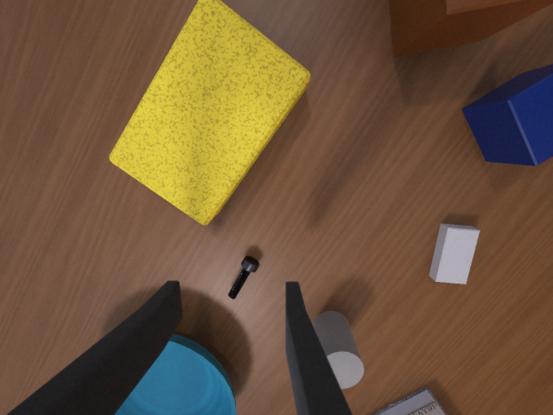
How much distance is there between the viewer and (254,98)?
13.3 cm

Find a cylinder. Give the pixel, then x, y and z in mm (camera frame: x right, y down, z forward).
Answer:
(340, 347), at (37, 81, 160)

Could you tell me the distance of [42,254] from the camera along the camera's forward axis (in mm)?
193

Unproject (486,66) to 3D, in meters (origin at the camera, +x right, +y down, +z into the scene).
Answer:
(0.119, -0.080, 0.158)

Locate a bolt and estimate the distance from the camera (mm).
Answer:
[248, 267], 178 mm

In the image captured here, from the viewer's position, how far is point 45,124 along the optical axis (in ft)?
0.568

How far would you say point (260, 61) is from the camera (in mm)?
130

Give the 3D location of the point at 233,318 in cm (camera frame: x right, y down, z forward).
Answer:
(-3.1, 8.0, 20.0)

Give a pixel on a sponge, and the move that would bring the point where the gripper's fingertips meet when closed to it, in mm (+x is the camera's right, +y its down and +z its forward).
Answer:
(209, 111), offset (-10, -95, -8)

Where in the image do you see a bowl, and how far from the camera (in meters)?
(182, 384), 0.209 meters

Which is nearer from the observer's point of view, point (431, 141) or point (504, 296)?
point (431, 141)

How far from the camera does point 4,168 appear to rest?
0.592 ft

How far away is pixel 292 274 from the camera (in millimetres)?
191

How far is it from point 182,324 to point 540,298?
0.249 m

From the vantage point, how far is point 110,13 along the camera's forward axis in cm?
15.8

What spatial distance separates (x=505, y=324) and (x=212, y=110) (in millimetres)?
238

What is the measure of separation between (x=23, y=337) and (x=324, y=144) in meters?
0.262

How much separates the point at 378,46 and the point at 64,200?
0.218m

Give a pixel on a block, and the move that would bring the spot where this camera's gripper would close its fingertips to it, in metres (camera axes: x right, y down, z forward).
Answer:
[454,253], offset (0.133, -0.019, 0.030)

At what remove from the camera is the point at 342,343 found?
0.538 feet

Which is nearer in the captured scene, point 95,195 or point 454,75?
point 454,75
